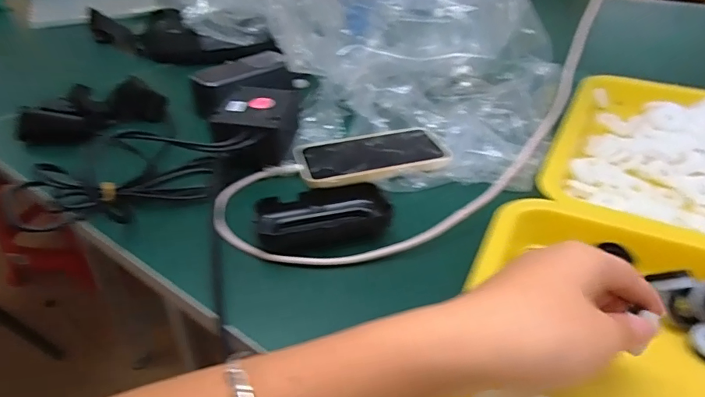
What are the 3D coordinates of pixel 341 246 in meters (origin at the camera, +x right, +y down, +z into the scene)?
(-0.009, 0.040, 0.388)

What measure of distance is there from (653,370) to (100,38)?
0.878 meters

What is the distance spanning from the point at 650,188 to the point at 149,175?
458 millimetres

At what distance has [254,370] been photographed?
175mm

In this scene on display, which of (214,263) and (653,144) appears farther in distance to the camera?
(653,144)

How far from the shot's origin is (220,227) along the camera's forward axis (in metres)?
0.379

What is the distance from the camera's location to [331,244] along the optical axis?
15.13 inches

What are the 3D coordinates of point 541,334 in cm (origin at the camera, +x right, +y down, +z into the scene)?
(7.3, 5.2, 18.3)

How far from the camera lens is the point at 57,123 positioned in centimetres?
47.4

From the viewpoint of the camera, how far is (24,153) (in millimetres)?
478

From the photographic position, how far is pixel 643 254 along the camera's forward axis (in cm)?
32.8

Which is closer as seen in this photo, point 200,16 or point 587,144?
point 587,144

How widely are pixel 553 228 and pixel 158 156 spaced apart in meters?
0.374

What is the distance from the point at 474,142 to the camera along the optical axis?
0.475m

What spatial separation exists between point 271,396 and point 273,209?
224mm

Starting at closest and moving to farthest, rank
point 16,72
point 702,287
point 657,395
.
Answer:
point 657,395 → point 702,287 → point 16,72

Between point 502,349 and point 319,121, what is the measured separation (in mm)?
379

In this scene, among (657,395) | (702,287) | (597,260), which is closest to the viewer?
(597,260)

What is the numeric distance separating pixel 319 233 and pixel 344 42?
0.279m

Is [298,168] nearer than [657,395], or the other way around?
[657,395]

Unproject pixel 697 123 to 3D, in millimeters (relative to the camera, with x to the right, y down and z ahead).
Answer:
(337, -73, 470)

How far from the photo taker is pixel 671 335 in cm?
29.5

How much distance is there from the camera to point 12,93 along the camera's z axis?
3.259 feet
